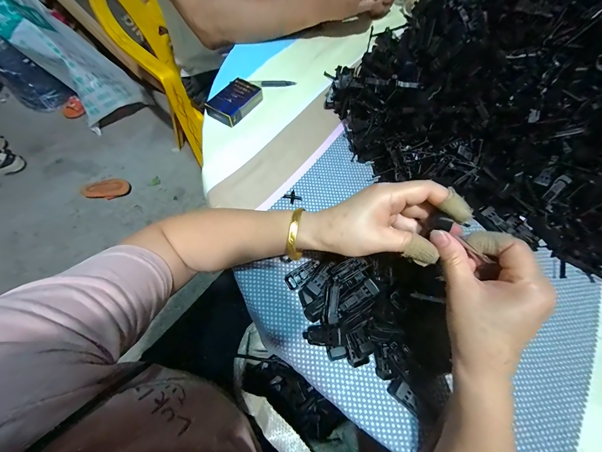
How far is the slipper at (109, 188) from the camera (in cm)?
123.8
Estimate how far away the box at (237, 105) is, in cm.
44.6
